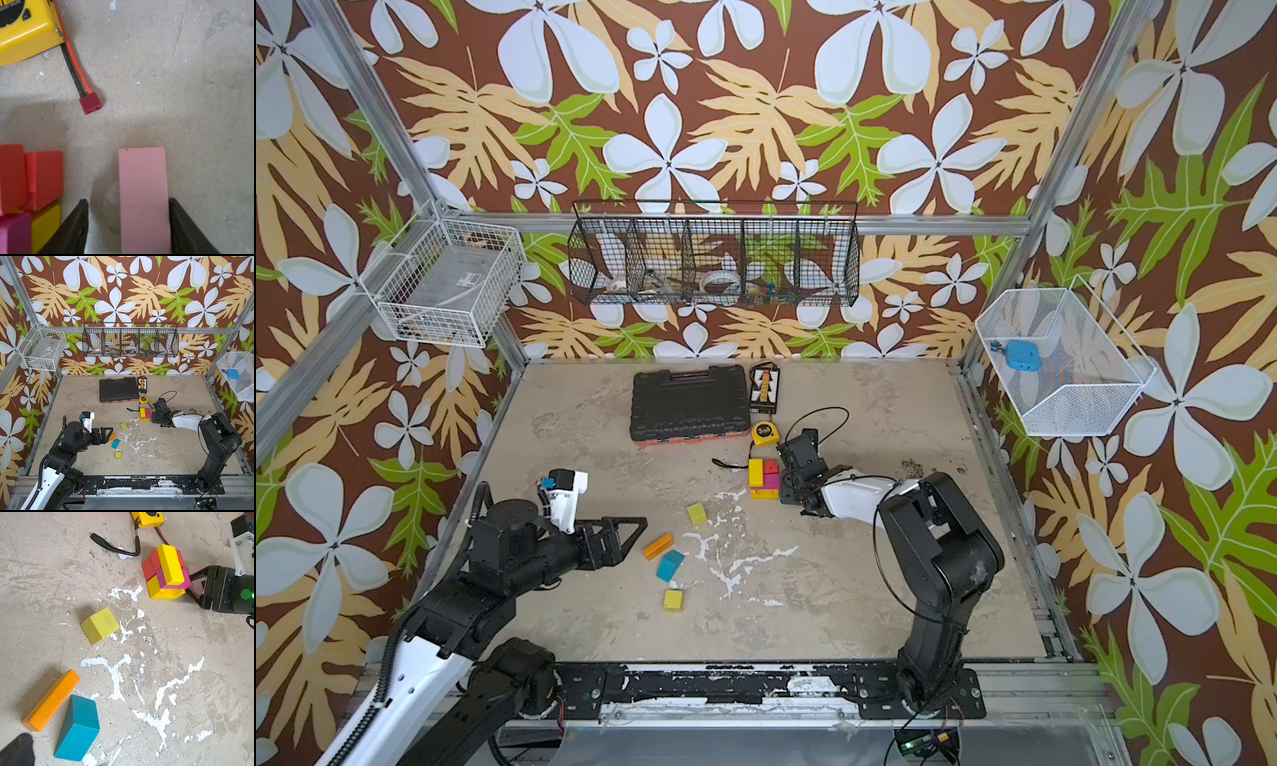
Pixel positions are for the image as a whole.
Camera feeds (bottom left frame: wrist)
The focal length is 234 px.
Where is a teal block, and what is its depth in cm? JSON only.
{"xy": [78, 727], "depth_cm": 23.0}
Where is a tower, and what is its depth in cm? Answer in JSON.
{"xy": [166, 572], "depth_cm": 35.2}
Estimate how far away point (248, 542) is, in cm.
37.3
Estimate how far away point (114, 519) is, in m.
0.396
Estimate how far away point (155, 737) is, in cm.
30.9
